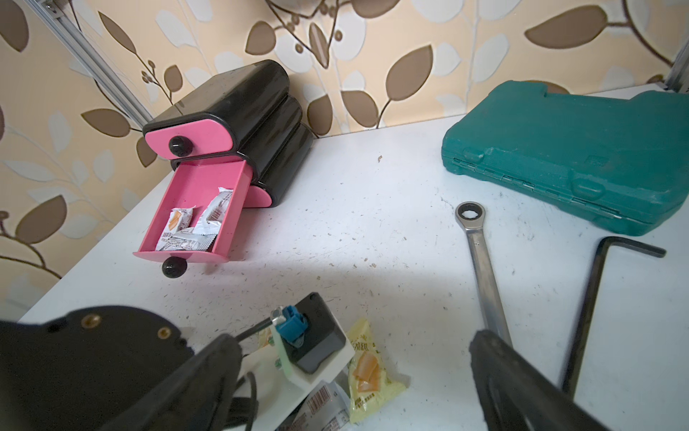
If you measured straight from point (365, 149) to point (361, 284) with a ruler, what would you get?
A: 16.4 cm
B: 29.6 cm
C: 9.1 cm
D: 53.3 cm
B: 29.6 cm
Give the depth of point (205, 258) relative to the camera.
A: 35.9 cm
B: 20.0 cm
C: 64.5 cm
A: 35.9 cm
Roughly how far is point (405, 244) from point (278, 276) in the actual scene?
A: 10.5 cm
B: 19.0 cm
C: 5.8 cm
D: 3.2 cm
B: 19.0 cm
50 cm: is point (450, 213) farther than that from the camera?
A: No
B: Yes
A: No
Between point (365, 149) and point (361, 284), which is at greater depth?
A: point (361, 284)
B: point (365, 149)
B: point (365, 149)
